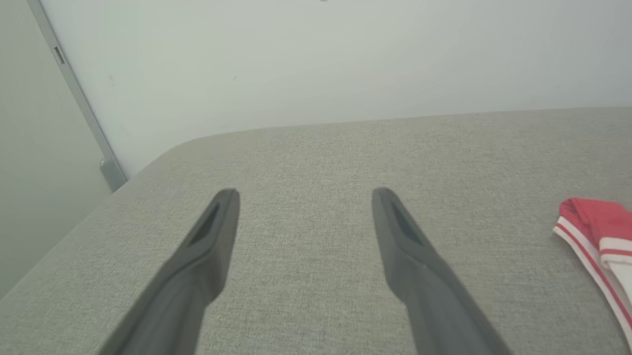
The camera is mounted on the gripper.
The surface at (147, 235) from the surface at (413, 62), distance in centimetres? Format: JSON
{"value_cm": 52.9}

What's the distance to the surface at (340, 224) from the camera position in centimetres? Format: JSON
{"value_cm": 29.2}

From where this photo was taken, how far away is the surface at (147, 235) in centimetres? Format: JSON
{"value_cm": 33.5}

Find the depth of the surface at (308, 254). Use centimetres. Format: JSON
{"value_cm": 26.9}

what is distance of the surface at (620, 284) to the camera
Use centimetres. Format: JSON
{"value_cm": 20.0}

Find the distance between the surface at (575, 351) and the camera. Use centimetres. Format: JSON
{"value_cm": 17.7}

What's the as-the-crow-flies distance from the surface at (575, 351) to the surface at (270, 51) in centimetres? Format: JSON
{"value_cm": 63.8}

